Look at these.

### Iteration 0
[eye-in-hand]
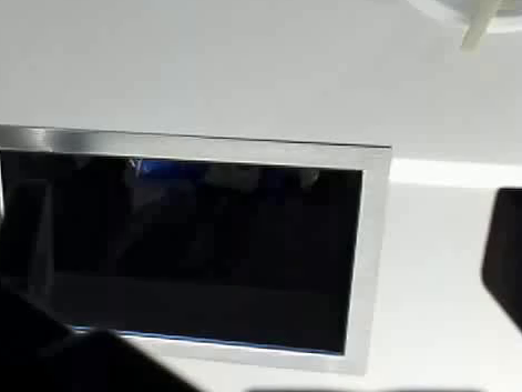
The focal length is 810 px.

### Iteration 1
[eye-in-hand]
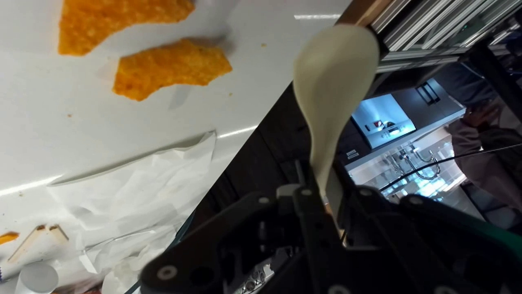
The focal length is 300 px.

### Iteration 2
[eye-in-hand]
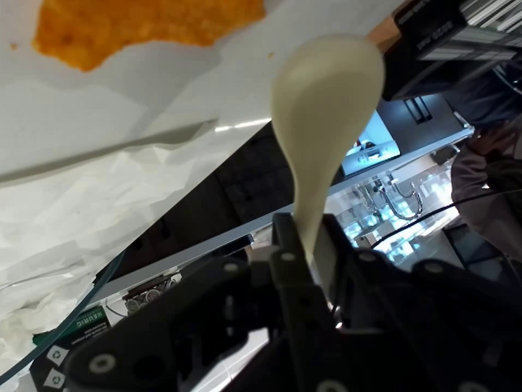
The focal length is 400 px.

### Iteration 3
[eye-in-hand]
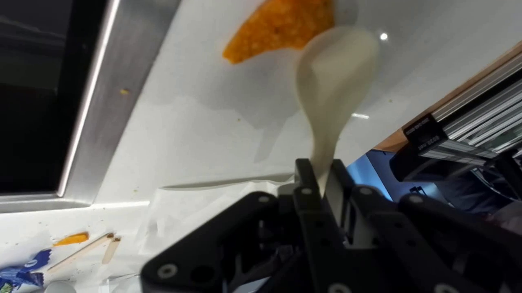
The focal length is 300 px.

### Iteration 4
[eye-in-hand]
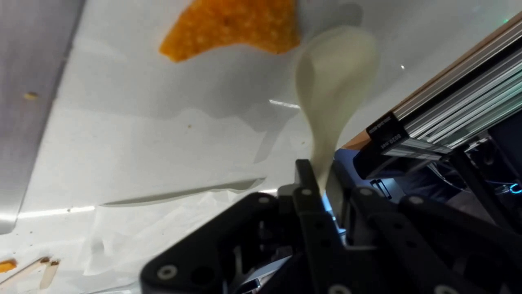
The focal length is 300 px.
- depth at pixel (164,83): 10.7 centimetres.
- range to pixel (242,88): 12.8 centimetres.
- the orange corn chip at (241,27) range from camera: 9.9 centimetres.
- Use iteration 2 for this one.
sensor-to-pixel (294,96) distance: 14.0 centimetres.
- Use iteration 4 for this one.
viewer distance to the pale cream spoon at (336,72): 14.0 centimetres.
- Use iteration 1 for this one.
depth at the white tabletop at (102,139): 17.3 centimetres.
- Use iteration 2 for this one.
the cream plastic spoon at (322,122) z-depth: 14.6 centimetres.
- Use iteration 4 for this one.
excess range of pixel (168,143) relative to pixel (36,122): 4.3 centimetres.
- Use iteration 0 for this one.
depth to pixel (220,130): 55.5 centimetres.
